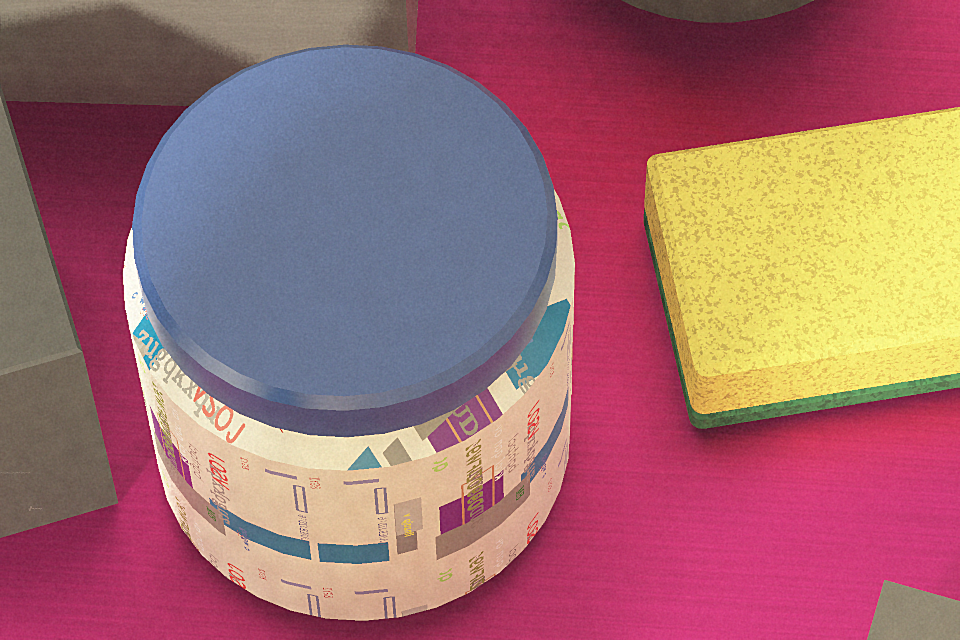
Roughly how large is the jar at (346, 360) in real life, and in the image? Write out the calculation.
Physical span ≈ 12.3 cm
Opposite edges: (339, 618), (355, 45)
Span in pixels = √((355 - 339)² + (618 - 45)²) = 573 px
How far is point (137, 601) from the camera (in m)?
0.719
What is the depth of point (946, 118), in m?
0.744
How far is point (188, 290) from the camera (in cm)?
64.5
